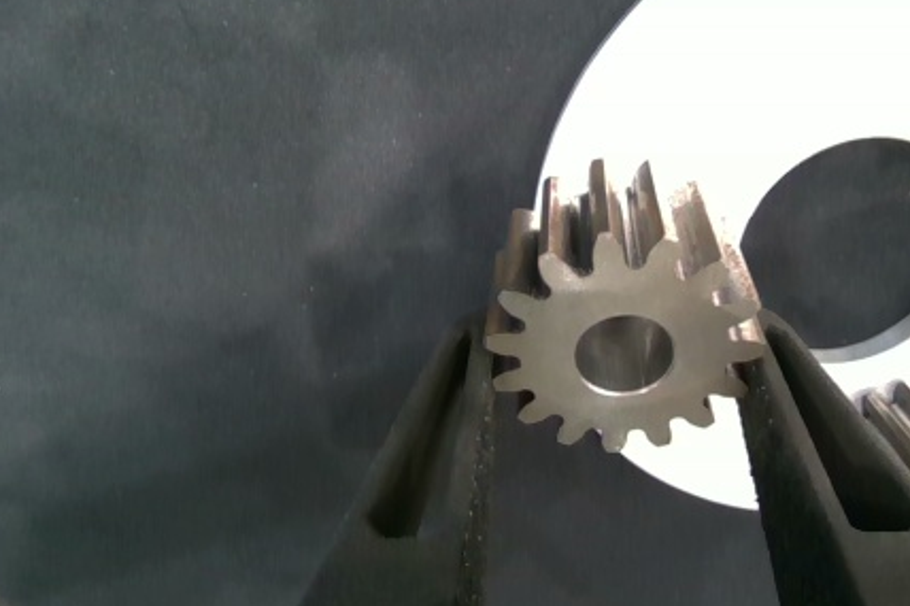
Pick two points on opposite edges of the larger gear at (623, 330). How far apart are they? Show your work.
Physical span ~ 4.4 cm
Opposite edges: (598, 162), (639, 431)
Apparent span = sqrt((639 - 598)**2 + (431 - 162)**2) = 272 px
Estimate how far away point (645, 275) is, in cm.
9.6
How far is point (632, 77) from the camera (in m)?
0.130
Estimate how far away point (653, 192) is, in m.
0.105
